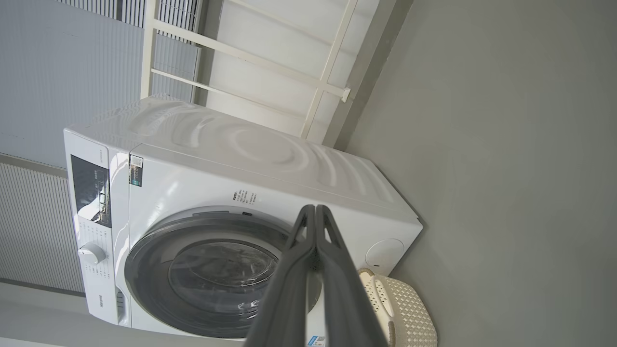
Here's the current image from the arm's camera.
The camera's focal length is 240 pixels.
What depth would a depth sensor at the camera report for the surface at (195,221), in millimetres?
445 mm, roughly.
The surface at (195,221) and the surface at (173,167): distance, in millimetres?
108 mm
How far does the surface at (173,167) lie from the point of view of this shot, in millimetres?
About 426 mm from the camera.
